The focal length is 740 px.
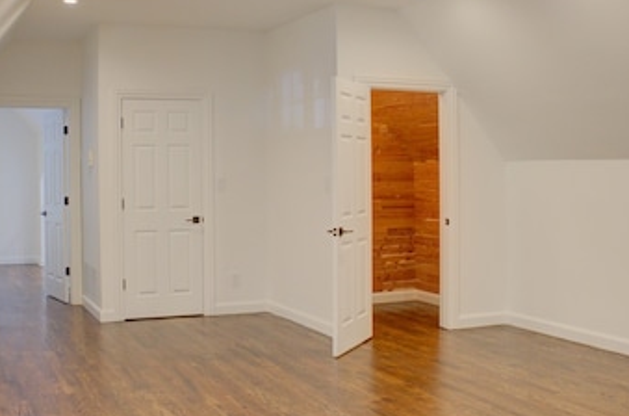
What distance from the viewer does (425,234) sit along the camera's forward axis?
27.1 feet

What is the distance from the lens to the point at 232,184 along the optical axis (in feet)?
23.4

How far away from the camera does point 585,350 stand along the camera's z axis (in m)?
6.03

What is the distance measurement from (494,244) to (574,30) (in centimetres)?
227

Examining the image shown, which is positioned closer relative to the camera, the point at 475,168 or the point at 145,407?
the point at 145,407

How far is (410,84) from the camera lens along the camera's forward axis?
6.41 metres

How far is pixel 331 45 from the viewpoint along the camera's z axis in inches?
239

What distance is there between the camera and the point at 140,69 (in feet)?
22.0

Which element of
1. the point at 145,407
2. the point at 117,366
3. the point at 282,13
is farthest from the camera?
the point at 282,13

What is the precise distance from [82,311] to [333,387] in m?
3.40

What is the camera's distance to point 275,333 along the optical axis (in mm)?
6393

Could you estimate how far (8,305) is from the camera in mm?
7558

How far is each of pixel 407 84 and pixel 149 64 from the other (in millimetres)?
2358

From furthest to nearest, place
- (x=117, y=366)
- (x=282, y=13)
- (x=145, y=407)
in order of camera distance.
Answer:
1. (x=282, y=13)
2. (x=117, y=366)
3. (x=145, y=407)

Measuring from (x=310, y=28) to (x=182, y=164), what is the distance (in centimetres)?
177

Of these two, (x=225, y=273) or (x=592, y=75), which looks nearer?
(x=592, y=75)

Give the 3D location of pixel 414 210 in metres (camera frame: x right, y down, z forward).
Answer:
(1.09, 0.02, 8.45)

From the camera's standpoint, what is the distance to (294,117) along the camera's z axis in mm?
6713

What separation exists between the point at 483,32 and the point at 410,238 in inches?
122

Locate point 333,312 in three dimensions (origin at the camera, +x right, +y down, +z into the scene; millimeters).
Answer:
(131, 824, 5995)

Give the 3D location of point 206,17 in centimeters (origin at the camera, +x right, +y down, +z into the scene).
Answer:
(-95, -169, 642)

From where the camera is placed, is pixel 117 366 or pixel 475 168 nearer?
pixel 117 366

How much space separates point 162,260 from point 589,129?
380 centimetres
